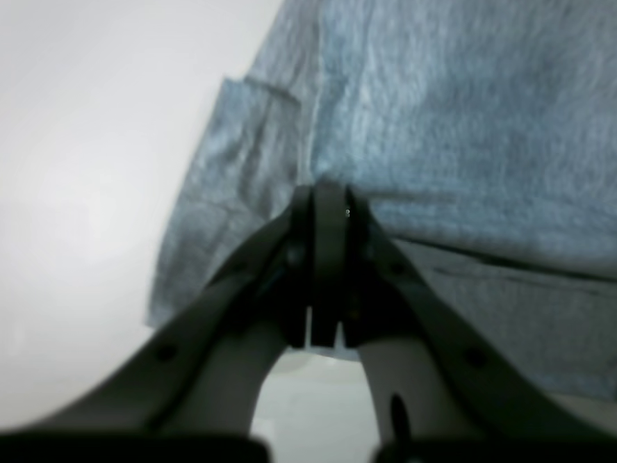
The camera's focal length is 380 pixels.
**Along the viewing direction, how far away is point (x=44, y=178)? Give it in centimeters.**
Around 16.3 centimeters.

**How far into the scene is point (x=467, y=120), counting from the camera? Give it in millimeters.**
Depth: 154 millimeters.

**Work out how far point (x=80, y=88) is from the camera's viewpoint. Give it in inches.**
Its depth is about 6.2 inches.

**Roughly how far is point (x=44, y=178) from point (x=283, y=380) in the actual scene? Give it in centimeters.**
Best guess: 14.0 centimeters.

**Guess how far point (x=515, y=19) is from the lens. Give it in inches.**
The camera is 5.8 inches from point (x=515, y=19).

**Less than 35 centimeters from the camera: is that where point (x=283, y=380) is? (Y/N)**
Y

